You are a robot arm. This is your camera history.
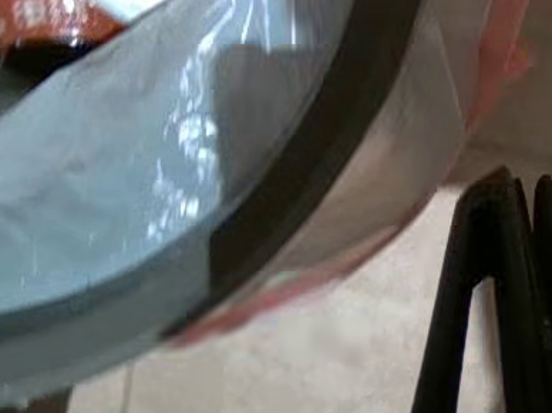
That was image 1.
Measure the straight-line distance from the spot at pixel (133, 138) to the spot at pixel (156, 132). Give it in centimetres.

0.7 cm.

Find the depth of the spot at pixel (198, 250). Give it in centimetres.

21.0 cm.

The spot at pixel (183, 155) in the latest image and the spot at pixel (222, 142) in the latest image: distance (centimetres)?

1.0 cm.

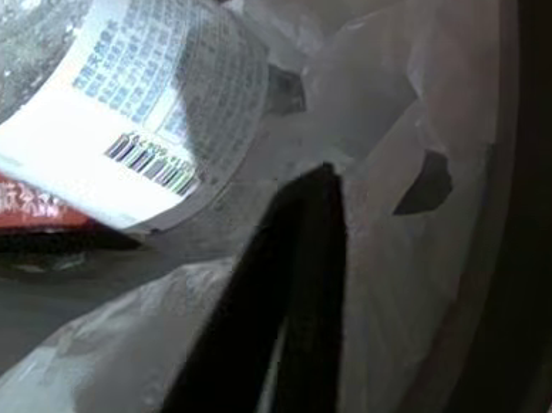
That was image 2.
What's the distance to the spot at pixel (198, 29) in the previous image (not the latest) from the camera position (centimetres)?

23.2 cm.

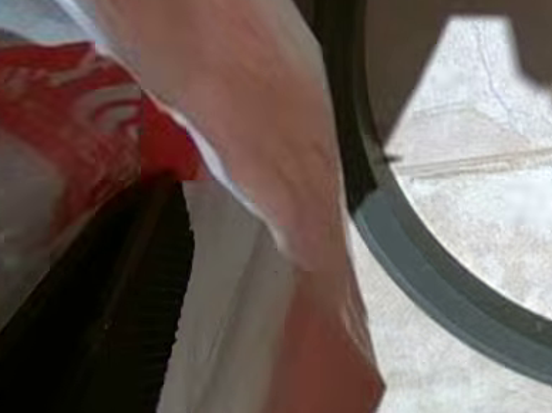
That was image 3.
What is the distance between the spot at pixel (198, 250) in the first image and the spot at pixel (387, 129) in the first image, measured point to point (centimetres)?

5.0 cm.

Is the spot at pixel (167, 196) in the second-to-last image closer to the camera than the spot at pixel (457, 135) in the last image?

Yes.

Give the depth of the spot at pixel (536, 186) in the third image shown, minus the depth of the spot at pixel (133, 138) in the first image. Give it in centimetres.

8.5 cm.

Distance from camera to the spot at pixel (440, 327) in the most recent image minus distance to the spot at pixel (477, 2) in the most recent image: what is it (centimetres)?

7.5 cm.

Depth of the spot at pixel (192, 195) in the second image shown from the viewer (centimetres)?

19.7 cm.

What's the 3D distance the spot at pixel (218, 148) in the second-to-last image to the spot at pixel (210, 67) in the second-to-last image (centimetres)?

2.4 cm.

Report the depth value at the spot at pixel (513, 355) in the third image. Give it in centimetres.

33.6 cm.

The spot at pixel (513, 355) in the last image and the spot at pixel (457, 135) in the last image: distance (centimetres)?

9.0 cm.

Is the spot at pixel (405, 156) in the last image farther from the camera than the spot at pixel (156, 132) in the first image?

Yes.

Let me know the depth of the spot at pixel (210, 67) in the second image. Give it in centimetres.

21.6 cm.

